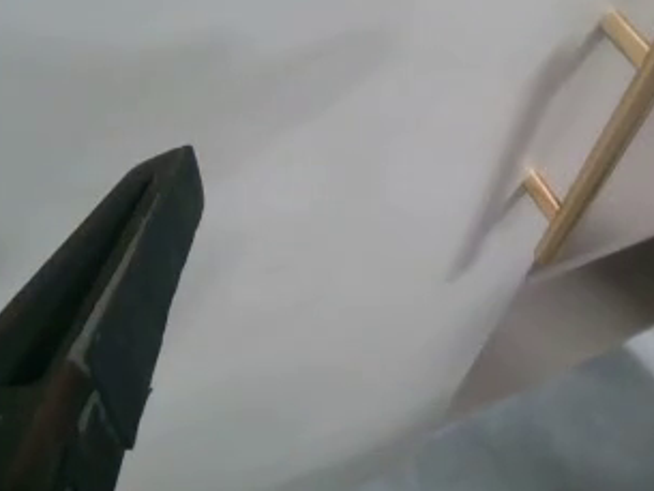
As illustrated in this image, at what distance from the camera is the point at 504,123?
0.32 meters

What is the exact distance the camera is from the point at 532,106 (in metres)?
0.32

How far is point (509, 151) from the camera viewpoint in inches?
13.41

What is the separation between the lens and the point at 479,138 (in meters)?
0.32
